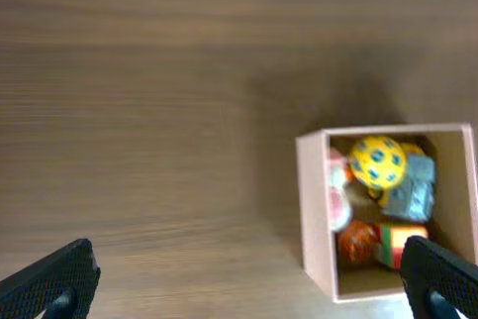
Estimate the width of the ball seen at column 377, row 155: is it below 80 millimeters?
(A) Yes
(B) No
(A)

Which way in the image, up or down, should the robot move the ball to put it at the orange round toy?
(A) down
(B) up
(A)

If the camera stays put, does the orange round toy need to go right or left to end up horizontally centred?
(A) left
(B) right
(A)

